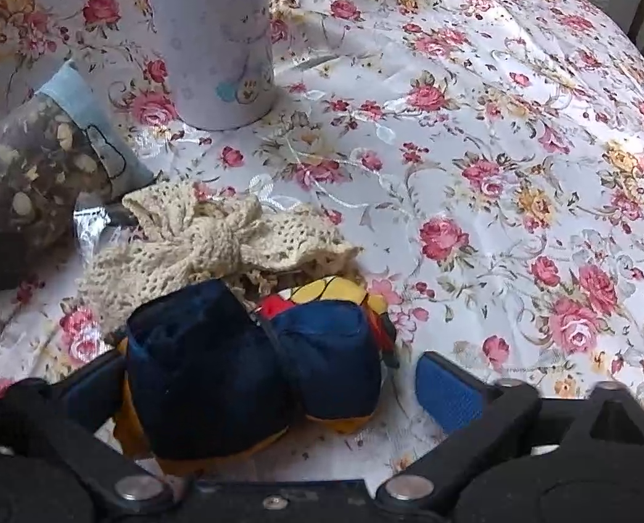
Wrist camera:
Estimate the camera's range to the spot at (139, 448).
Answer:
Looks like 4.4 in.
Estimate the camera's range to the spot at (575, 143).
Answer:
Looks like 10.2 in.
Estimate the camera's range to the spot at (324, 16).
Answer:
Looks like 10.4 in.
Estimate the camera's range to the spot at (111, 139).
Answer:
Looks like 7.8 in.
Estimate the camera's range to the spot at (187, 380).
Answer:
Looks like 4.1 in.
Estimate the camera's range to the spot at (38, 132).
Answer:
Looks like 6.9 in.
